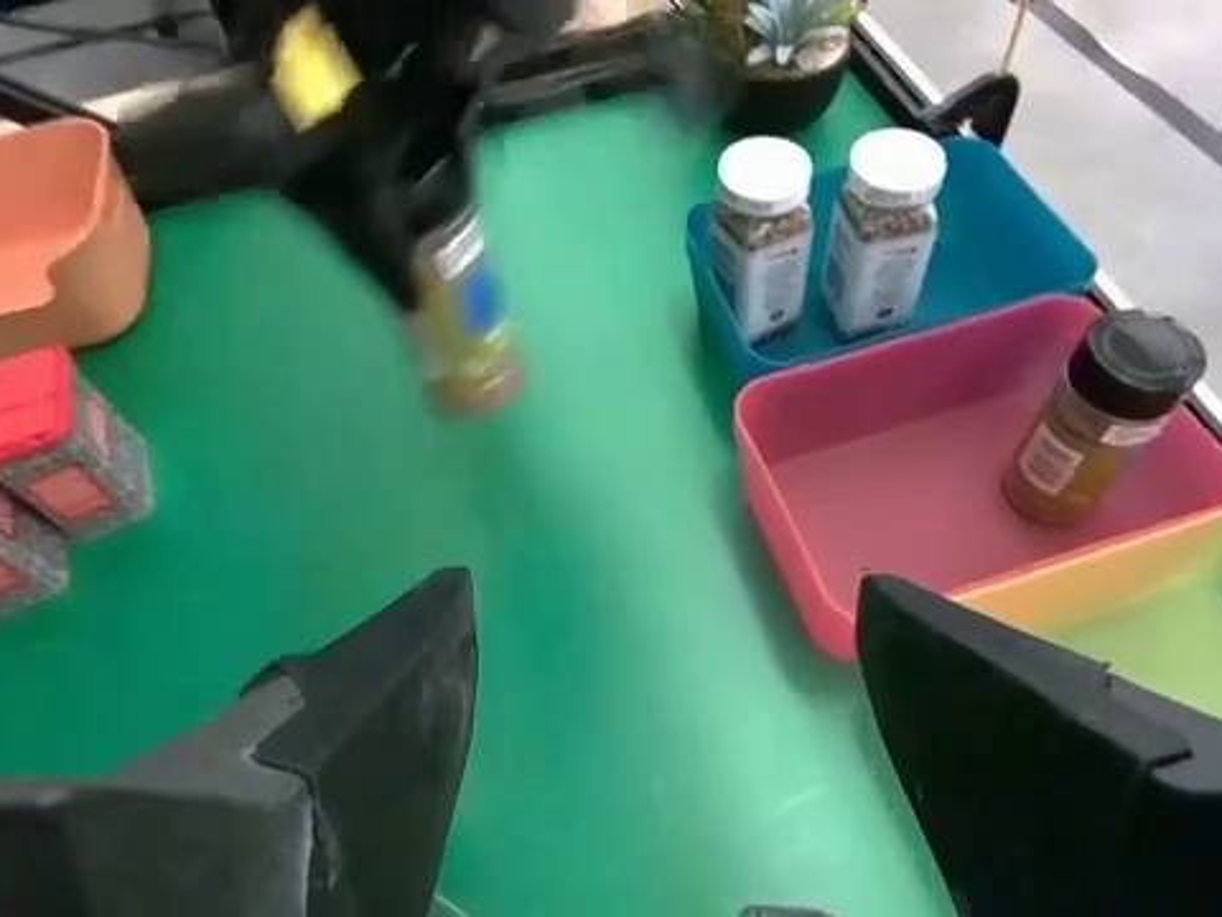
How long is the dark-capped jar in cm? I'd say 11.2 centimeters.
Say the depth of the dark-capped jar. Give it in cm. Around 34.2 centimeters.
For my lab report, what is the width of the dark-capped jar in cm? Maybe 4.1 centimeters.
